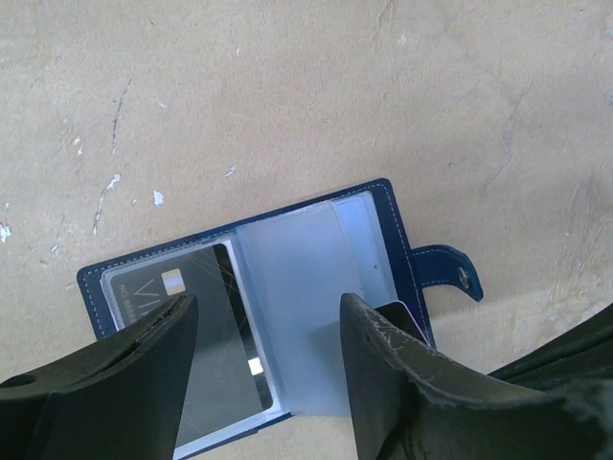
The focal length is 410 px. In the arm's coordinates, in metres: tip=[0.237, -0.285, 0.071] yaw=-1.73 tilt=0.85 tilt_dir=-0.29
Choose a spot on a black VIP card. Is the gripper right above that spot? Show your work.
Black VIP card: at (227, 387)
Where the gripper would land: (256, 287)
Error right in the image ≈ -0.014 m
Error up in the image ≈ -0.048 m
Image right, in the arm's axes = (cos(yaw), sin(yaw)) = (cos(-1.73), sin(-1.73)) = (-0.159, -0.987)
Image up, in the arm's axes = (-sin(yaw), cos(yaw)) = (0.987, -0.159)
Move = error right * image right + error up * image up = -0.014 * (-0.159, -0.987) + (-0.048) * (0.987, -0.159) = (-0.045, 0.021) m
Target = tip + move = (0.237, -0.285) + (-0.045, 0.021) = (0.192, -0.264) m
Length of the move = sqrt((-0.045)^2 + 0.021^2) = 0.050 m
Lined up (within 0.02 m)? 0.050 >= 0.02, so no
